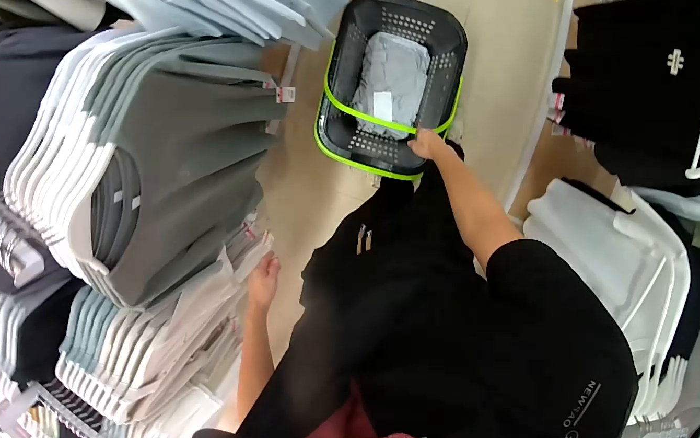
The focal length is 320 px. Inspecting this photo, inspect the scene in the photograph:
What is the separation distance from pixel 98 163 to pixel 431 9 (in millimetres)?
926

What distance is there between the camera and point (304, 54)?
128.1 cm

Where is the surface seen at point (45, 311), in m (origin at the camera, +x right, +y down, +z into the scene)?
(-0.610, 0.198, 0.414)

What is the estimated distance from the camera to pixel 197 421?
826 millimetres

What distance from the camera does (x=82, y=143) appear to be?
11.09 inches

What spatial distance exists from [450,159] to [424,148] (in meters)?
0.097

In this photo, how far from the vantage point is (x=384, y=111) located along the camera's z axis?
122.1 cm

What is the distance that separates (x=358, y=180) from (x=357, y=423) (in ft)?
4.205

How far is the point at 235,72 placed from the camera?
0.473 m

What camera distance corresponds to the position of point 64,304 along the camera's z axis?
46.0 centimetres

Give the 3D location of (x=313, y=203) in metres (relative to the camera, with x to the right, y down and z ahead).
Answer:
(-0.175, -0.077, 1.550)

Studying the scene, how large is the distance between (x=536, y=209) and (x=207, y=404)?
1.248 m

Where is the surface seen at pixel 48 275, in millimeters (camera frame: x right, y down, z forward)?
(-566, 114, 403)

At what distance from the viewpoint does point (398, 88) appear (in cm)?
123.8

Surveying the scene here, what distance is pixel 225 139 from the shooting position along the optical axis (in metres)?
0.629

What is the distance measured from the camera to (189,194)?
1.702ft
